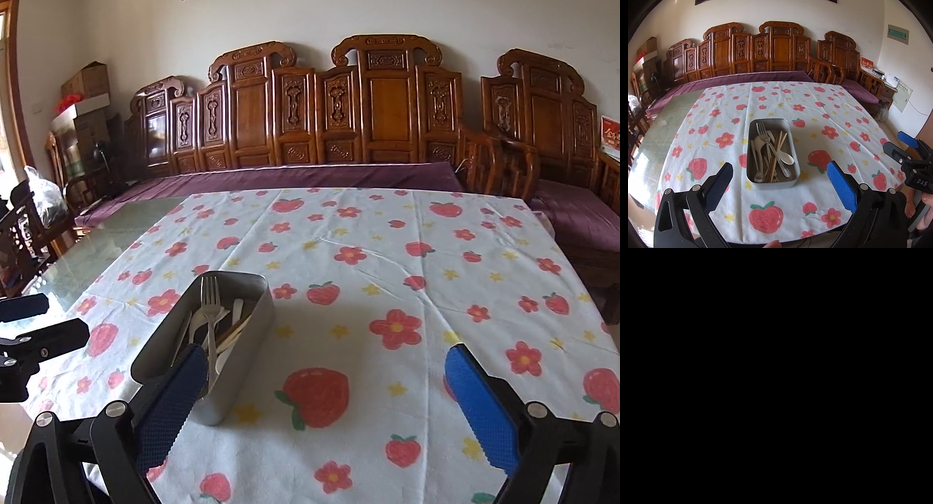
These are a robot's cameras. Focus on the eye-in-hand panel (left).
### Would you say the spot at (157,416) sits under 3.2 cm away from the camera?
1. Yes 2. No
2. No

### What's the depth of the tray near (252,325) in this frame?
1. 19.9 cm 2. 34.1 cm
2. 34.1 cm

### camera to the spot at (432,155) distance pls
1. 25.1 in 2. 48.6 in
2. 48.6 in

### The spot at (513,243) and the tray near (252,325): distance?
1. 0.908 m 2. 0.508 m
2. 0.508 m

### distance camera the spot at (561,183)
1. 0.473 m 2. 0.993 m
2. 0.993 m

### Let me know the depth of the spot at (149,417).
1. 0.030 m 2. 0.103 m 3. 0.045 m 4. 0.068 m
4. 0.068 m

